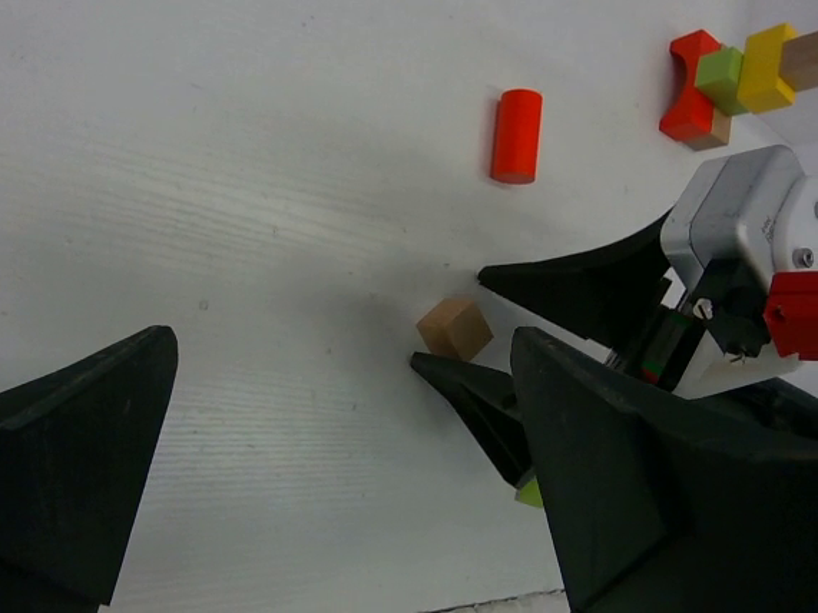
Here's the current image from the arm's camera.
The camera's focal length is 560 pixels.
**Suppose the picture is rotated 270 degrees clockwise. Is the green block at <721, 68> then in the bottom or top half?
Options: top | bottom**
top

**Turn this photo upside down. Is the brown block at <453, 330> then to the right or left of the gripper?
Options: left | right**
left

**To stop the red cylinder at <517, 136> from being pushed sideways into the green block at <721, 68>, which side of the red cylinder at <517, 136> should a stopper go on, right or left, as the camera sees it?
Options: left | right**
right

